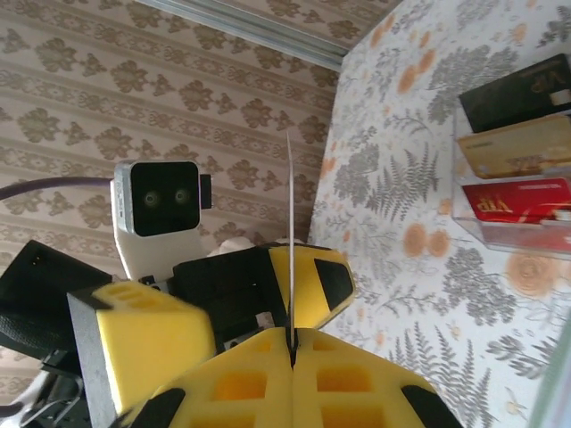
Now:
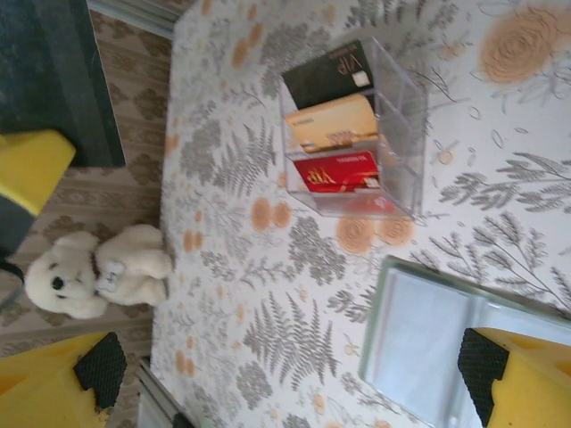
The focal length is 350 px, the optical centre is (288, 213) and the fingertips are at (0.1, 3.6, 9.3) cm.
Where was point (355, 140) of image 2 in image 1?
[546, 166]
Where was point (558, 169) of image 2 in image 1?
out of view
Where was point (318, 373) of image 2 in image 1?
[466, 424]
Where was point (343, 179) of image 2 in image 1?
[523, 209]
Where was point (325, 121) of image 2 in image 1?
[507, 145]
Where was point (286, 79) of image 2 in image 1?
[463, 101]
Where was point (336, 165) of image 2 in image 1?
[517, 193]
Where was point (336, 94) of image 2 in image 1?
[525, 115]
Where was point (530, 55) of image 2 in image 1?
out of view
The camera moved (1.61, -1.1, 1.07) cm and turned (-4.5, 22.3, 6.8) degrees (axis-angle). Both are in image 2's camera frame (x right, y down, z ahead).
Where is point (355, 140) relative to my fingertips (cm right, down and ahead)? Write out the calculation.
Match in image 1: (546, 166)
Lens distortion: small, but the point shifts too little to triangulate reliably
Depth ≈ 26.4 cm
Right of the camera = (x − centre x) × depth / focal length = (355 − 288) × 26.4 / 350 = 5.1 cm
Down from the camera = (y − centre y) × depth / focal length = (140 − 213) × 26.4 / 350 = -5.5 cm
Offset = (right, down, depth) − fingertips = (5.1, -5.5, 26.4) − (0.1, 3.6, 9.3) = (5.0, -9.1, 17.1) cm
Between the fingers? no
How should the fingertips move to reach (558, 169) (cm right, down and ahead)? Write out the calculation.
Match in image 1: out of view, so can't triangulate
Depth ≈ 19.5 cm
Right of the camera ≈ 15.3 cm
Down from the camera ≈ -2.5 cm
Offset = (right, down, depth) − fingertips = (15.3, -2.5, 19.5) − (0.1, 3.6, 9.3) = (15.2, -6.1, 10.2) cm
Between the fingers? no
